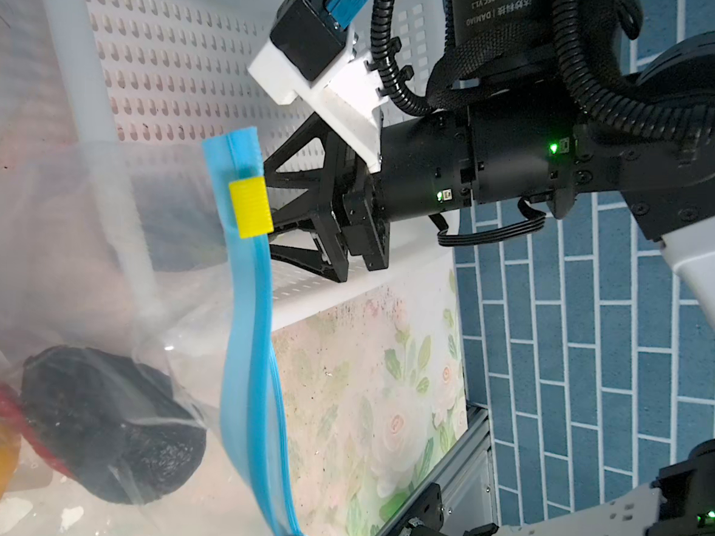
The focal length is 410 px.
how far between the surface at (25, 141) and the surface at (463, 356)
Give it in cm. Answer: 73.1
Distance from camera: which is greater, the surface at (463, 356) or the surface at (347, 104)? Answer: surface at (463, 356)
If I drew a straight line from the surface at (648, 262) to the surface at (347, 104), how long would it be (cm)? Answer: 56.1
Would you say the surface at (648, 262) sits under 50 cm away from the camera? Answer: no
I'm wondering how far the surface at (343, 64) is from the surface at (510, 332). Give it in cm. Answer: 63.1
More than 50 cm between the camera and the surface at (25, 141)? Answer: no
